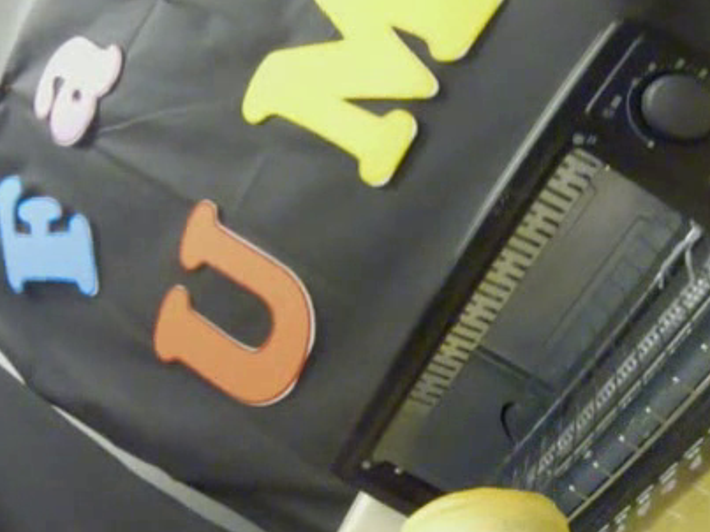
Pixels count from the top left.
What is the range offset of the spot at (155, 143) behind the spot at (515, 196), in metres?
Estimated 0.705 meters.
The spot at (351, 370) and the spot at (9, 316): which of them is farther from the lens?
The spot at (9, 316), by depth.
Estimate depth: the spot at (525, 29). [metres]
0.626 meters.
